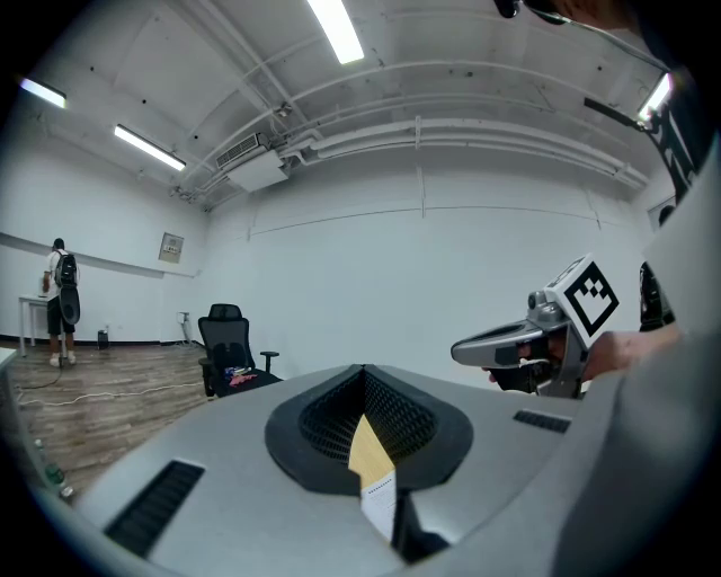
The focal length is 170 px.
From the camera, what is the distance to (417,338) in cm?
153.5

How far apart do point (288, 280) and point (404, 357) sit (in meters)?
1.621

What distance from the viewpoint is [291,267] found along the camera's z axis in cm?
206.4

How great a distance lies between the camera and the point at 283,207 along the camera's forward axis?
227.0 cm

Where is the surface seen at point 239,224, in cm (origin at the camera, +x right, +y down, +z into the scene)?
(-216.2, -108.7, 255.3)

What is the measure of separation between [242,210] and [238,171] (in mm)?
936

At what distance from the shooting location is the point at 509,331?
15.8 centimetres

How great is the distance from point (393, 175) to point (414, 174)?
0.802 ft

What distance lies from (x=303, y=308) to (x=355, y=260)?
82.3 cm

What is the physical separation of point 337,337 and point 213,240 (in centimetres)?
330.2

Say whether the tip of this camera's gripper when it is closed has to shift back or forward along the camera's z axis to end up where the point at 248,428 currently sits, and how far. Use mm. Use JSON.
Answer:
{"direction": "back", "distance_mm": 62}

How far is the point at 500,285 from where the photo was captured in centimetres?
136.5

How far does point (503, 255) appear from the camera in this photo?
138.6 centimetres

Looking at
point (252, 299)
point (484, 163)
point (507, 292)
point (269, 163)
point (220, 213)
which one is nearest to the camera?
point (507, 292)

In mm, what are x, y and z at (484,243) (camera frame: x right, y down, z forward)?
(1236, -419, 1453)

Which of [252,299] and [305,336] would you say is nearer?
[305,336]

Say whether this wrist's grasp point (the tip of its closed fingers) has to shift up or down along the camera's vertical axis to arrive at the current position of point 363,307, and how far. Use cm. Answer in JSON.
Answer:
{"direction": "down", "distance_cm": 16.5}

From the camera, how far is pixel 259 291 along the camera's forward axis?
7.160 ft

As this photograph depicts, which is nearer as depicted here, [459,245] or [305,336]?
[459,245]

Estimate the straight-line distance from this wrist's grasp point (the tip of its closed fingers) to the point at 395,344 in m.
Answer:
1.599

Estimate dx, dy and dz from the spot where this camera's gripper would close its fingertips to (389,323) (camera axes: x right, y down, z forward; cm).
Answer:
(26.8, 32.2, 152.2)

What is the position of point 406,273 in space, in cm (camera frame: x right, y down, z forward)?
(44.6, -12.5, 164.8)

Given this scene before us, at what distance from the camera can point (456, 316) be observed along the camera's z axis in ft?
4.783

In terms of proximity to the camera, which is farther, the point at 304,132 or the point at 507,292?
the point at 304,132

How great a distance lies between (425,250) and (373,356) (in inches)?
46.67

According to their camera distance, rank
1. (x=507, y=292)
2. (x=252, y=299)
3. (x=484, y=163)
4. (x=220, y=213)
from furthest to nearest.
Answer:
(x=220, y=213)
(x=252, y=299)
(x=484, y=163)
(x=507, y=292)

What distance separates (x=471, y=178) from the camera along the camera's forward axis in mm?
1561
